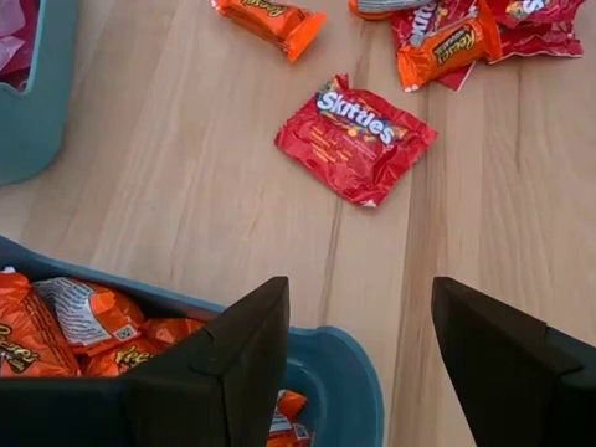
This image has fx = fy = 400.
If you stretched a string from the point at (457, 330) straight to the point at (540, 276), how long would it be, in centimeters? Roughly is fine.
It's about 19 cm.
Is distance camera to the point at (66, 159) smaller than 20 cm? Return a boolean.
False
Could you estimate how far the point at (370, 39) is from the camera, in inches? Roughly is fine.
Its depth is about 12 in.
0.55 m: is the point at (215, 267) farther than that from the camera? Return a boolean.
False
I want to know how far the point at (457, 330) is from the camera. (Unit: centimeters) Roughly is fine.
Depth: 9 cm.
